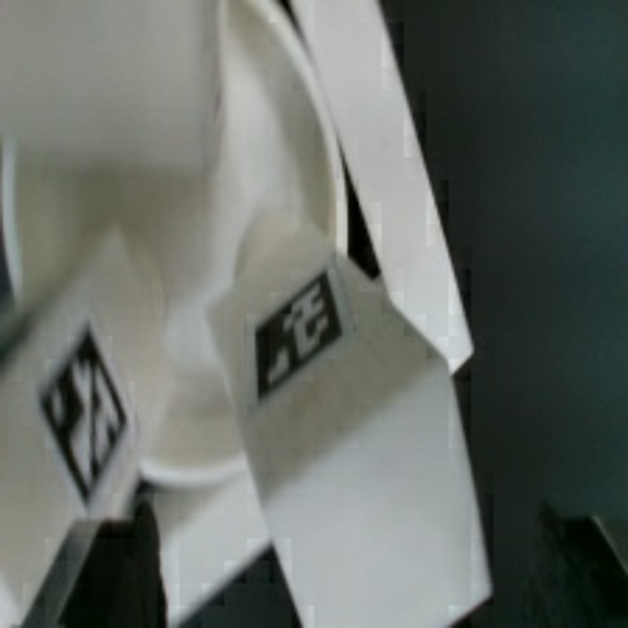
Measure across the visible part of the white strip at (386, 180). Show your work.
Actual size: about 2.1 cm
Endpoints: (357, 190), (424, 168)
Apparent size = sqrt((424 - 357)^2 + (190 - 168)^2) = 71 px
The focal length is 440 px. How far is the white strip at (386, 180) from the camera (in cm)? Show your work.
Distance = focal length * actual size / apparent size = 440 * 2.1 / 71 = 13.0 cm
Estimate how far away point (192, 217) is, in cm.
15.6
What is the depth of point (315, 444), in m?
0.076
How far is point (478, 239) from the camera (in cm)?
17.5
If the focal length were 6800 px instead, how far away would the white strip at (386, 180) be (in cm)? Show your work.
Distance = focal length * actual size / apparent size = 6800 * 2.1 / 71 = 201.1 cm
